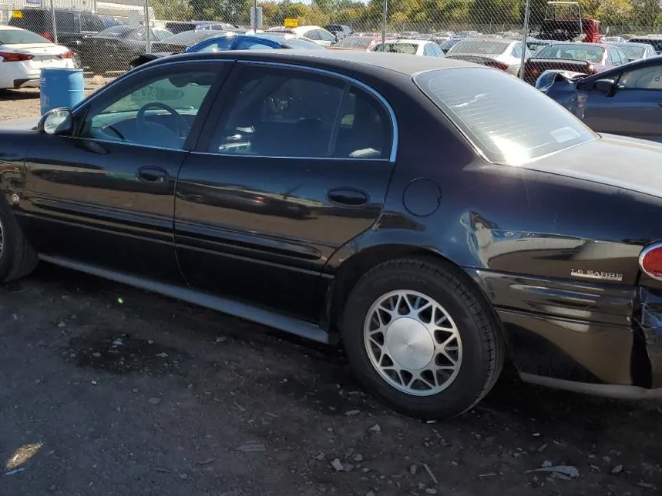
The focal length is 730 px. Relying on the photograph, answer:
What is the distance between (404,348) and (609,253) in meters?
0.99

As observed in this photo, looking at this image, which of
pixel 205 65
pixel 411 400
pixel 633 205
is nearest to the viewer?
pixel 633 205

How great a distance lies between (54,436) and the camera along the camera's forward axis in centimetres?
321

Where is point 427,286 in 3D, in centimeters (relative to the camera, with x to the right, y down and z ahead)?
(42, 17, 315)

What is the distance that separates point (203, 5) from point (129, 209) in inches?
752

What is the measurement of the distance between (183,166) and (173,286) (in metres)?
0.69

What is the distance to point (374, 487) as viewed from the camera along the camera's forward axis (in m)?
2.90

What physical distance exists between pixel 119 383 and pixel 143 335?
56cm

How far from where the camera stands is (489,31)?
827 inches

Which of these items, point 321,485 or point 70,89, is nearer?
point 321,485

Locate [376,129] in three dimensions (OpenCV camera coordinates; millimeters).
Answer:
(212, -554, 3392)

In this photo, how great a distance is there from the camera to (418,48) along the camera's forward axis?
1461cm

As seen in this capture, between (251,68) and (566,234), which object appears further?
(251,68)

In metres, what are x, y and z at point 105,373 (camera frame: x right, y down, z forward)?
(-1.15, 0.64, 3.76)

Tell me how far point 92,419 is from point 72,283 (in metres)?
1.79

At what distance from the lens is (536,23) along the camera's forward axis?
2250 cm

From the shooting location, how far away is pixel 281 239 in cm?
356

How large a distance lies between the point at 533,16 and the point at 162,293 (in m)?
21.5

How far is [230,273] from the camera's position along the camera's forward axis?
3.80 meters

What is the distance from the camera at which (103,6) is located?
150 ft

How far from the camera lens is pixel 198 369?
381cm

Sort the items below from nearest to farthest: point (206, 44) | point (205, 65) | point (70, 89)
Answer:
point (205, 65), point (70, 89), point (206, 44)

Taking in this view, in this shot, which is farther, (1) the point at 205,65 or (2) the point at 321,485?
(1) the point at 205,65
